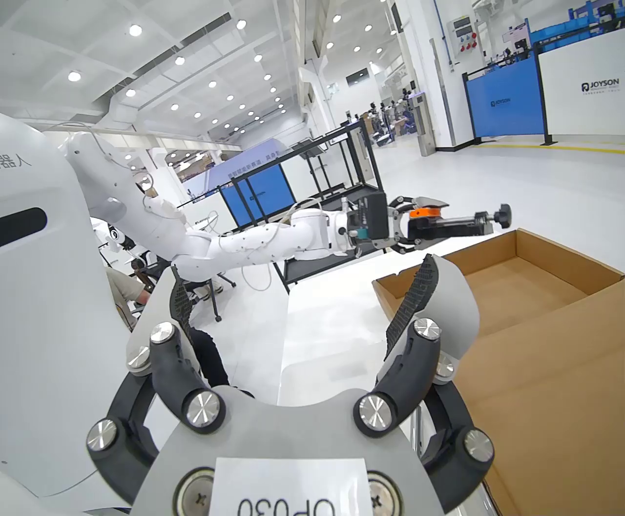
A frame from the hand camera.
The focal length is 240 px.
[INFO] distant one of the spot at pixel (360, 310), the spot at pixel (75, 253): The spot at pixel (360, 310).
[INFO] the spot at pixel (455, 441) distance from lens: 0.060 metres.
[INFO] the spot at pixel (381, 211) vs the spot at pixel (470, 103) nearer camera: The spot at pixel (381, 211).
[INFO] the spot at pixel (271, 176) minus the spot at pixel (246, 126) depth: -1.267 metres.
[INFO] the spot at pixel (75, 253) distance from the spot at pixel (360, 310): 0.503 metres.
